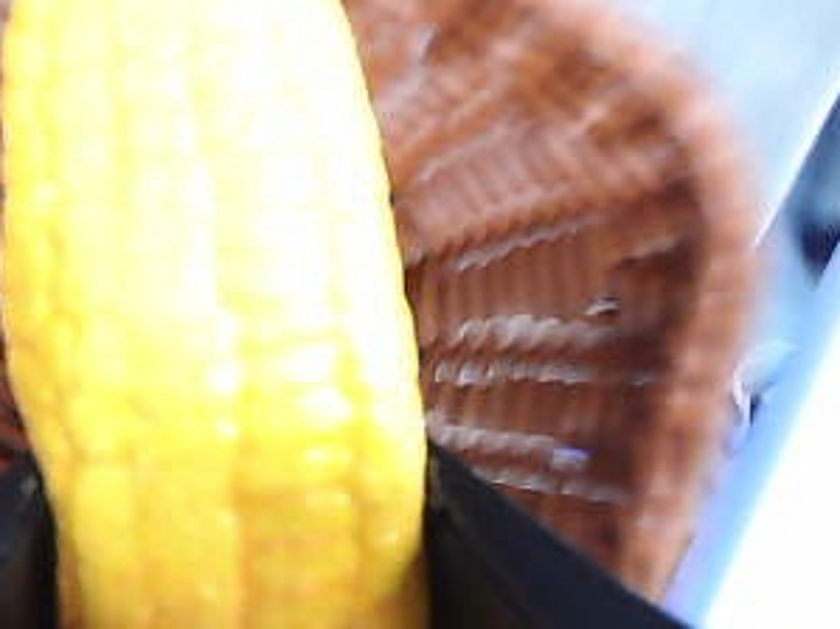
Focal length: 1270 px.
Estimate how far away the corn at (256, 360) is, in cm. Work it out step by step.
Real size ≈ 3.5 cm
Opposite edges: (11, 389), (416, 342)
Size in the image = √((416 − 11)² + (389 − 342)²) = 408 px
Distance = focal length × real size / size in the image = 1270 × 3.5 / 408 = 10.9 cm
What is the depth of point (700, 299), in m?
0.220
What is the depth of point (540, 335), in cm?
24.5
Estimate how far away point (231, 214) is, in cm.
10.3
